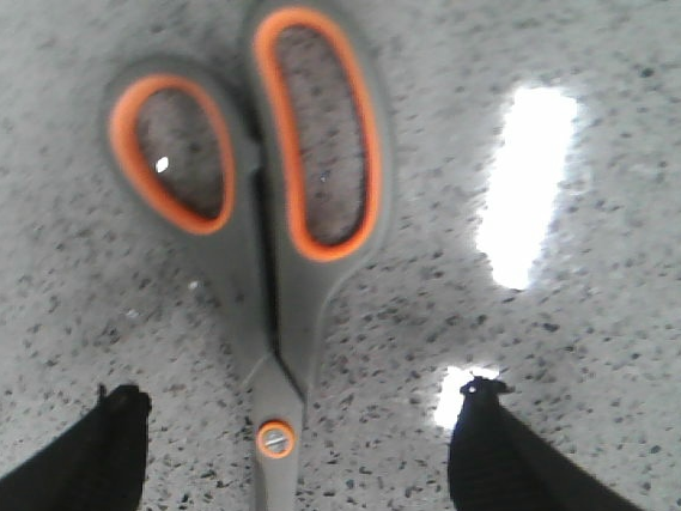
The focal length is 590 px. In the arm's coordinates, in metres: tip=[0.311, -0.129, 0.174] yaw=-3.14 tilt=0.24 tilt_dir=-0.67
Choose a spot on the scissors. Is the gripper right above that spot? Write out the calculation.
Scissors: pixel (273, 275)
Going straight down, the gripper lands at: (329, 348)
Error right in the picture ~ -0.017 m
Error up in the picture ~ 0.019 m
Picture right, in the arm's axes = (cos(yaw), sin(yaw)) = (cos(-3.14), sin(-3.14)) = (-1.000, -0.002)
Picture up, in the arm's axes = (-sin(yaw), cos(yaw)) = (0.002, -1.000)
Move = error right * picture right + error up * picture up = -0.017 * (-1.000, -0.002) + 0.019 * (0.002, -1.000) = (0.017, -0.019) m
New position = tip + move = (0.311, -0.129) + (0.017, -0.019) = (0.328, -0.148) m
Length of the move = sqrt(0.017**2 + (-0.019)**2) = 0.025 m
Lined up (within 0.02 m)? 0.025 >= 0.02, so no
